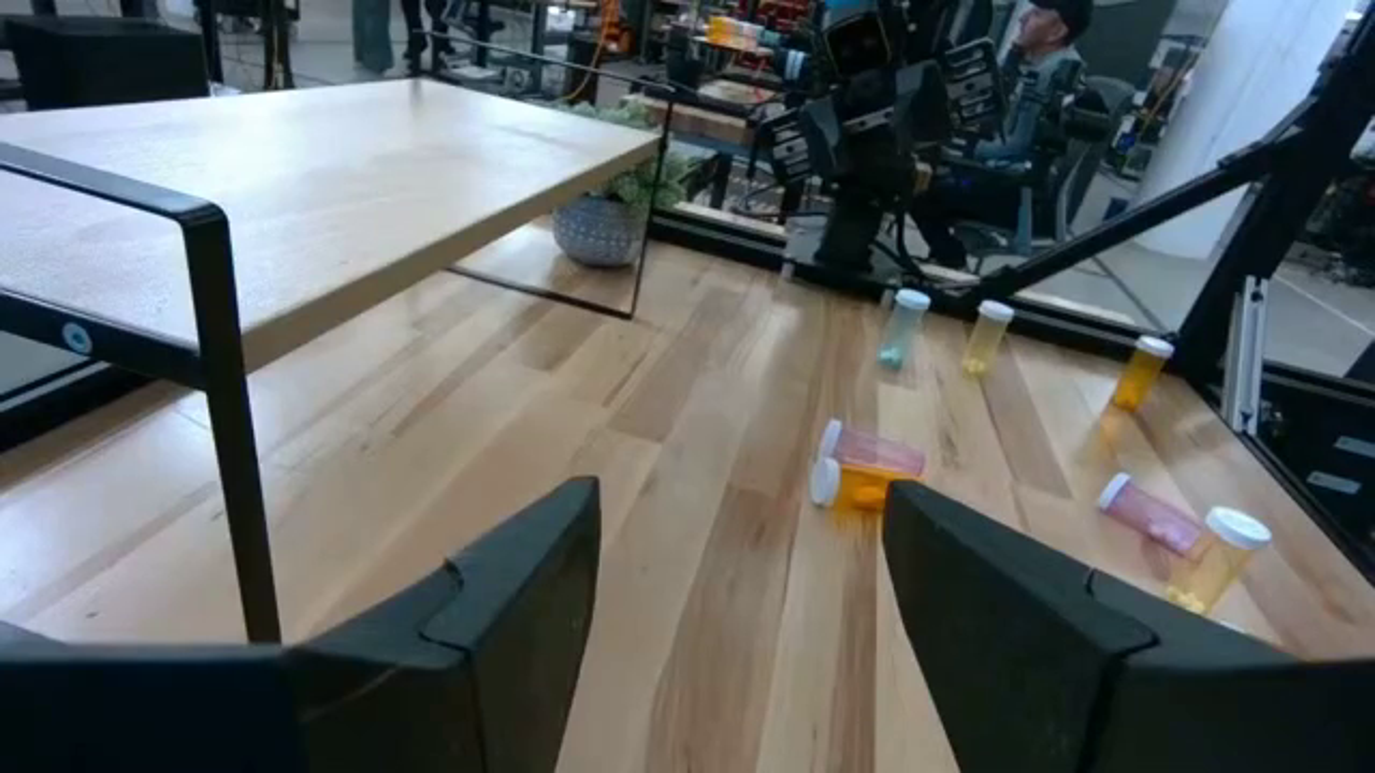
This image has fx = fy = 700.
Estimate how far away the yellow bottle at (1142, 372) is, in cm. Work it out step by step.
Physical span ≈ 6.4 cm
Opposite edges: (1124, 409), (1158, 340)
Span in pixels = sqrt((1158 - 1124)^2 + (409 - 340)^2) = 77 px
Depth = focal length * physical span / span in pixels = 700 * 6.4 / 77 = 58.2 cm
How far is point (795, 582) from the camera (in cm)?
34.6
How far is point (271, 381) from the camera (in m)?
0.405
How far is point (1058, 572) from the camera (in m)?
0.075
